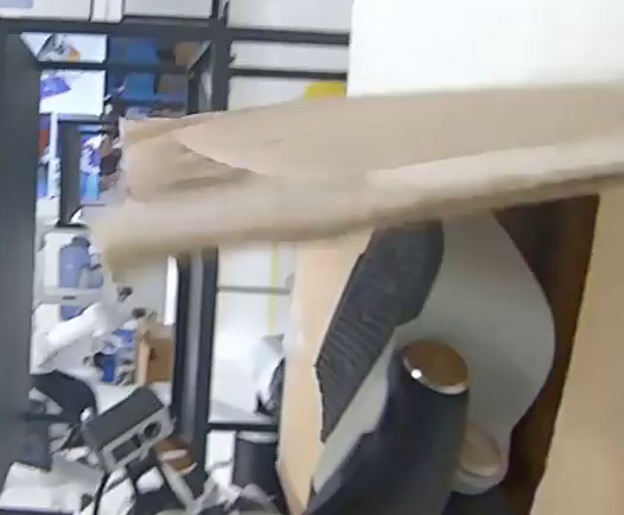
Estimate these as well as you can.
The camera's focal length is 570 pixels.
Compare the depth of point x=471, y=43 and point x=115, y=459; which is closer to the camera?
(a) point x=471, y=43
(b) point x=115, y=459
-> (b) point x=115, y=459
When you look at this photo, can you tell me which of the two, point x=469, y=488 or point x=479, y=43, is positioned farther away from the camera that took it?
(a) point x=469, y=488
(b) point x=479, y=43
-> (b) point x=479, y=43
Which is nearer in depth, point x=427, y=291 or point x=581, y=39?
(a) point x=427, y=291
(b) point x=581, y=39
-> (a) point x=427, y=291
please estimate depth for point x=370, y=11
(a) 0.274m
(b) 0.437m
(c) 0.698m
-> (c) 0.698m
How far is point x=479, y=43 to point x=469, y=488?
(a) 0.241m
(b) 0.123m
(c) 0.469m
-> (c) 0.469m
